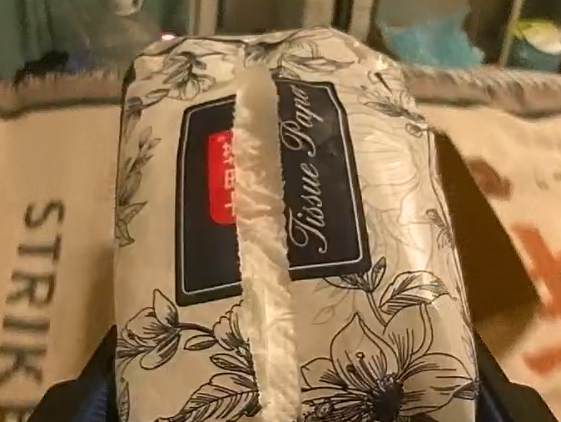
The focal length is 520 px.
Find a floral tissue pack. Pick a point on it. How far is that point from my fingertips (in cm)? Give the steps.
Where the fingertips would meet: at (289, 336), depth: about 13.1 cm
Floral tissue pack: at (293, 317), depth: about 9.4 cm
Ahead = object depth - fingertip depth = 9.4 - 13.1 = -3.7 cm
Right of the fingertips: about 0.1 cm
Down from the fingertips: about -1.3 cm
Straight-line distance = sqrt(ahead^2 + right^2 + down^2) = sqrt((-3.7)^2 + 0.1^2 + (-1.3)^2) = 3.9 cm
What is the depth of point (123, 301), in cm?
10.0
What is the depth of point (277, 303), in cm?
9.5
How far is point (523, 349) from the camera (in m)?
0.383
